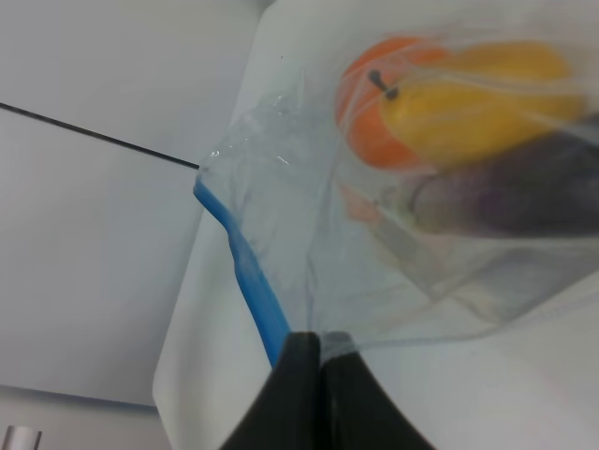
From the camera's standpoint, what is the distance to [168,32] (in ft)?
2.392

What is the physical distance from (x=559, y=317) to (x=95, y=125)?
0.623m

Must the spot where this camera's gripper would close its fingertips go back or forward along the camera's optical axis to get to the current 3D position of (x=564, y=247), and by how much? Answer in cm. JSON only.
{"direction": "forward", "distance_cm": 12.4}

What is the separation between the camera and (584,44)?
264mm

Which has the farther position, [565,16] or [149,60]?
[149,60]

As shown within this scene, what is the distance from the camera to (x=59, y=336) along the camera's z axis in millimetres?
768

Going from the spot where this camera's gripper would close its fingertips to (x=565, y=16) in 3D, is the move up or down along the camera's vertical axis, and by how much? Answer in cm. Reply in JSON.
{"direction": "up", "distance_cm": 13.2}

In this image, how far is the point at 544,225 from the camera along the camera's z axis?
9.92 inches

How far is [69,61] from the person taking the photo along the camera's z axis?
68.5 cm

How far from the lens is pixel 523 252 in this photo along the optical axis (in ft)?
0.848

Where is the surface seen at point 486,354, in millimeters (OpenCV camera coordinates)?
(86, 60, 268)

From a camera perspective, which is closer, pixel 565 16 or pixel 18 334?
pixel 565 16

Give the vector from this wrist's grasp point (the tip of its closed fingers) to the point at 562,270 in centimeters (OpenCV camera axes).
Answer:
(10.7, -1.1, 12.2)

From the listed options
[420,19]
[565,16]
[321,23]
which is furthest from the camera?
[321,23]

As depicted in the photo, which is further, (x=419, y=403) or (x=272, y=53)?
(x=272, y=53)

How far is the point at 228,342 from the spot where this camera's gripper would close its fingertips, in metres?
0.445

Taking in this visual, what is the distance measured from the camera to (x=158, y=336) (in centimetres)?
83.3

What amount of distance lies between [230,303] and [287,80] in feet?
0.803

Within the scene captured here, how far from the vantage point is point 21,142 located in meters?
0.686

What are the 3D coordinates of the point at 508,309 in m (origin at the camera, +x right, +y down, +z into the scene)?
(0.094, 0.038, 0.260)

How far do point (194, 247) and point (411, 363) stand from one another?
0.480 m

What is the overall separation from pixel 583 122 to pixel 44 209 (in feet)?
2.111

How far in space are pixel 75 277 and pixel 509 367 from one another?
0.634 m

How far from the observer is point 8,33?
65.0 cm

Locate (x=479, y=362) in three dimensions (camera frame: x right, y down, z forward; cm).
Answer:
(8.4, 6.4, 27.0)

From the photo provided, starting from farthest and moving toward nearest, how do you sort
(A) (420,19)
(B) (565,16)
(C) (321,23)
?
1. (C) (321,23)
2. (A) (420,19)
3. (B) (565,16)

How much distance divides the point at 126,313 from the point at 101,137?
0.808ft
